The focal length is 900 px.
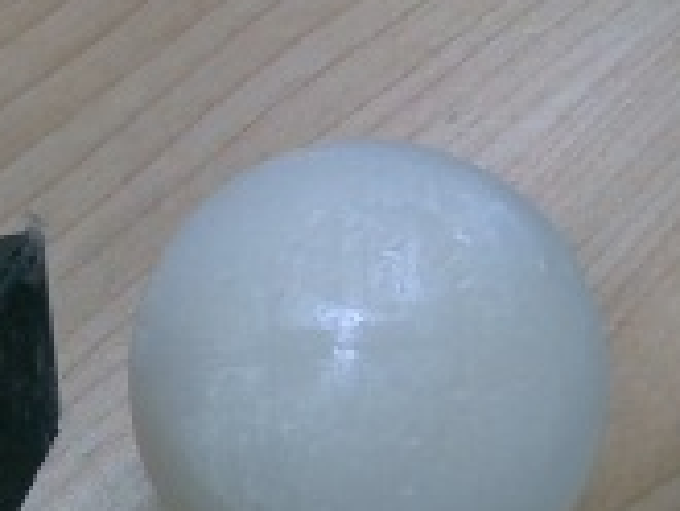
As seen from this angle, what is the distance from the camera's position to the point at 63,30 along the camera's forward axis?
0.170 m

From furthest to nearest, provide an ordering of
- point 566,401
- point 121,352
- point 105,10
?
1. point 105,10
2. point 121,352
3. point 566,401

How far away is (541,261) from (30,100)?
10.1 cm

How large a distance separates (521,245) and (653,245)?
4.9 centimetres

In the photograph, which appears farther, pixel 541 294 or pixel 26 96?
pixel 26 96

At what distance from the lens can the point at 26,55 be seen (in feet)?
0.553

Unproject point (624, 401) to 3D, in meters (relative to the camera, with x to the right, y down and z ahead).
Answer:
(0.046, 0.024, 0.149)

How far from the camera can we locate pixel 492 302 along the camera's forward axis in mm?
116

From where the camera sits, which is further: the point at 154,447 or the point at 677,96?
the point at 677,96

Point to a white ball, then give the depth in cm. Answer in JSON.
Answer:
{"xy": [368, 372], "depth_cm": 11.3}

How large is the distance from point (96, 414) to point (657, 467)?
91 millimetres

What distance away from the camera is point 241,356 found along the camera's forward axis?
0.373 feet

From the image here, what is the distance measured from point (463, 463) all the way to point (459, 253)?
0.027 m

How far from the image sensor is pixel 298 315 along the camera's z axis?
115 mm

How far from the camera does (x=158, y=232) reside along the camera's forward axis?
6.19 inches

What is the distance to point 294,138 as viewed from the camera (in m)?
0.164

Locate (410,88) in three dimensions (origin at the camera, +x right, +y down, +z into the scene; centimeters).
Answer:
(1.3, -3.1, 16.7)

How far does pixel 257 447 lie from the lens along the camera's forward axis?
0.363ft
